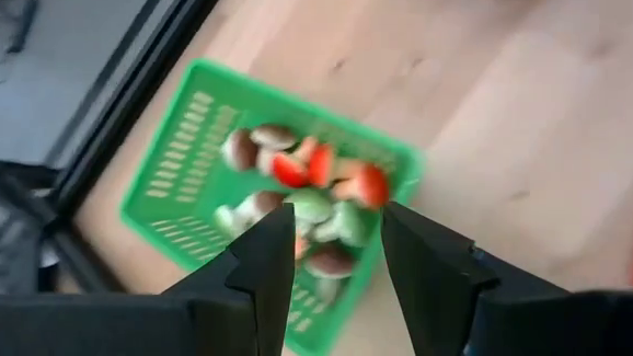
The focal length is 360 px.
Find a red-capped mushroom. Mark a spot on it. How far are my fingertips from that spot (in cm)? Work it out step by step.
Where the fingertips would meet: at (336, 224), depth: about 11.0 cm
Red-capped mushroom: at (365, 187), depth: about 20.4 cm
Ahead = object depth - fingertip depth = 20.4 - 11.0 = 9.4 cm
Right of the fingertips: about 2.5 cm
Down from the fingertips: about -0.4 cm
Distance = sqrt(ahead^2 + right^2 + down^2) = sqrt(9.4^2 + 2.5^2 + (-0.4)^2) = 9.7 cm
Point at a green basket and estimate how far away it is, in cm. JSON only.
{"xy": [185, 184], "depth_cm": 24.9}
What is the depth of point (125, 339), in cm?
3.6
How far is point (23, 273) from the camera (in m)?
0.286
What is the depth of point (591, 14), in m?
0.199
